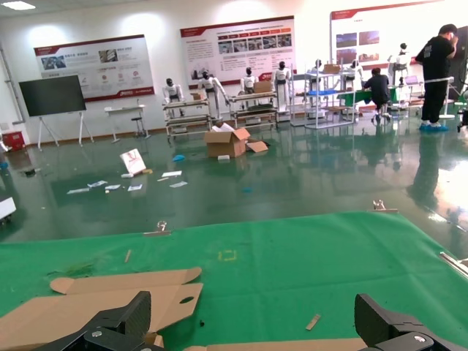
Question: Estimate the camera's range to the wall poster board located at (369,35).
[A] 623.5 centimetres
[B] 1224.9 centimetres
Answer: A

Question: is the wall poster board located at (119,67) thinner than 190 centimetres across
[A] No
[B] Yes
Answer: B

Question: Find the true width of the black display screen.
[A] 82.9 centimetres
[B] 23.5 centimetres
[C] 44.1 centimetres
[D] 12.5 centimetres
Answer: A

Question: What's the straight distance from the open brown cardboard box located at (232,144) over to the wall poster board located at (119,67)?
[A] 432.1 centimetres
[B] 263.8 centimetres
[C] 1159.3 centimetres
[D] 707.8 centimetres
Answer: A

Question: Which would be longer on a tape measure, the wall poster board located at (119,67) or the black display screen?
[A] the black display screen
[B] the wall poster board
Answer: B

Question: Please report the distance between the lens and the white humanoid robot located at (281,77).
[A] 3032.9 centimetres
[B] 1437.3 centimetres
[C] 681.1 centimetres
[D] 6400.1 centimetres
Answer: C

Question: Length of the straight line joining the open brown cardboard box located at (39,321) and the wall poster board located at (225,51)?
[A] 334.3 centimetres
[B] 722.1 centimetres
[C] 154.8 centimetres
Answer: B

